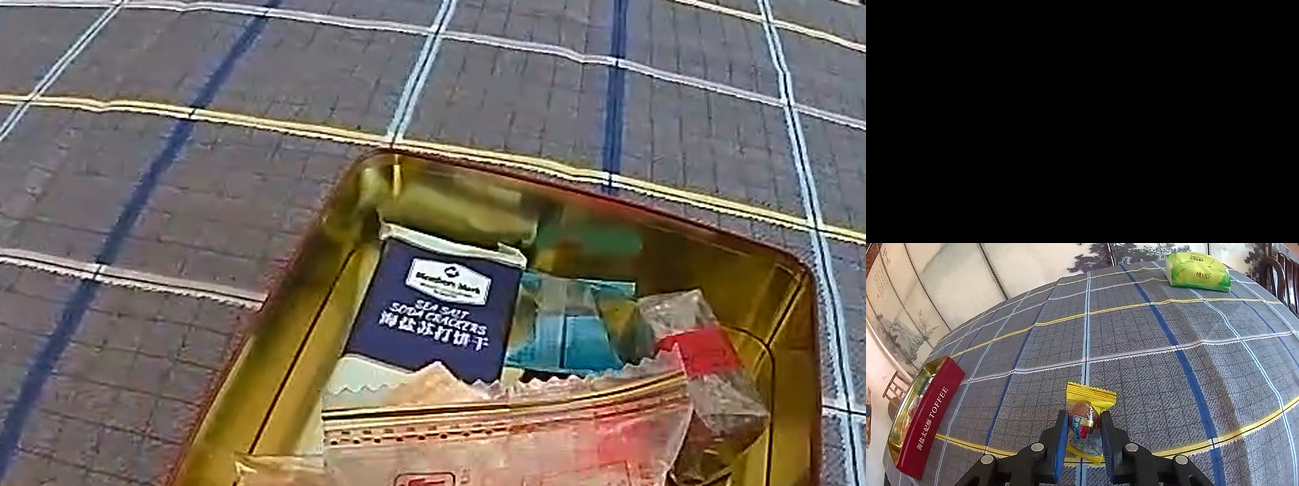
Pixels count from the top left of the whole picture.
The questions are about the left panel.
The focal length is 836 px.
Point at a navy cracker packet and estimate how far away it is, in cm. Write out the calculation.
Location: (442, 315)
Edges: (363, 303), (508, 334)
Apparent size = √((508 − 363)² + (334 − 303)²) = 148 px
Actual size ≈ 5.3 cm
Depth = focal length × actual size ÷ apparent size = 836 × 5.3 ÷ 148 = 29.9 cm
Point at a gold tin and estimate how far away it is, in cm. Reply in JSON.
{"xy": [794, 424], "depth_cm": 27.2}
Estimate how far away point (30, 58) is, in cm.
40.5
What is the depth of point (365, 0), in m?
0.466
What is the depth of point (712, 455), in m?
0.268
